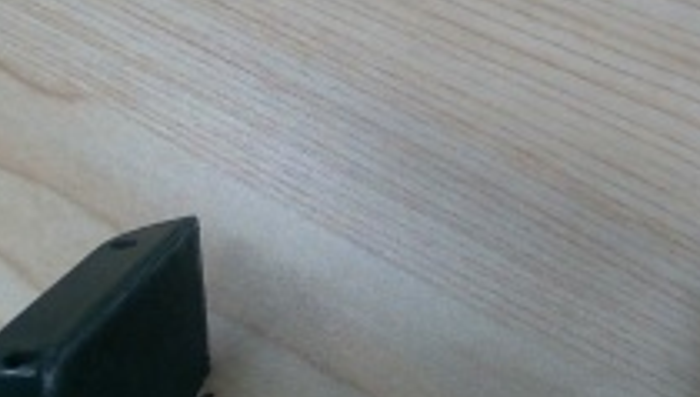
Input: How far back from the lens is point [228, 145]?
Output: 12.2 cm
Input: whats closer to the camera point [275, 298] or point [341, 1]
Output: Point [275, 298]
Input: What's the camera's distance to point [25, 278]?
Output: 11.3 cm
